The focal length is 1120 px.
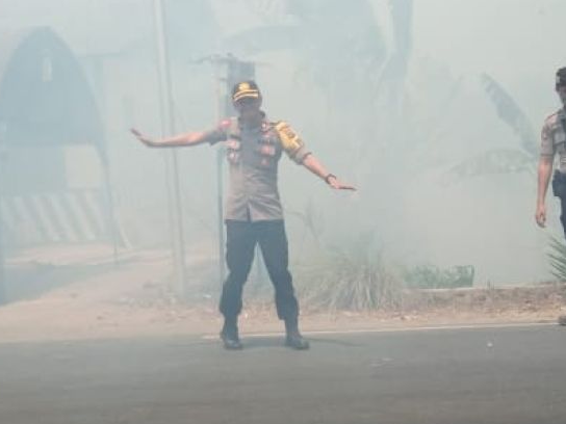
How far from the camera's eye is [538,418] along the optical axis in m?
5.51

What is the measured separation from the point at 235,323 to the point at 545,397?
2.86 meters

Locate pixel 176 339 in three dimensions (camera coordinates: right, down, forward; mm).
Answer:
(-873, 1044, 9129)

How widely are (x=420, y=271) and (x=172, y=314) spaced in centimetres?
357

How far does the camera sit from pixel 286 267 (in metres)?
8.08

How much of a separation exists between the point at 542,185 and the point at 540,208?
7.5 inches

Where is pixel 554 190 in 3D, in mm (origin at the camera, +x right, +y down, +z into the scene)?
(1934, -150, 8189)

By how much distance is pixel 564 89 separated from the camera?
799 cm

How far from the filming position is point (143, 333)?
1042 cm

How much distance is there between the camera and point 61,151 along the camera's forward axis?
2916cm

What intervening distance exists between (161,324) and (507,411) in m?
6.24

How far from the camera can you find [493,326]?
867 cm

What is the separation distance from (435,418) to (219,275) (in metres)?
8.84

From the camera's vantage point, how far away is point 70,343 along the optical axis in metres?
9.38

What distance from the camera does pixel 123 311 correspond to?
42.9 ft

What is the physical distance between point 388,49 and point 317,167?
17.4 m

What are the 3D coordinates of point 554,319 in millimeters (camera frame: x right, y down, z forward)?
(2158, 863, 9103)

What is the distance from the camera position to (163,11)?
13.5 m
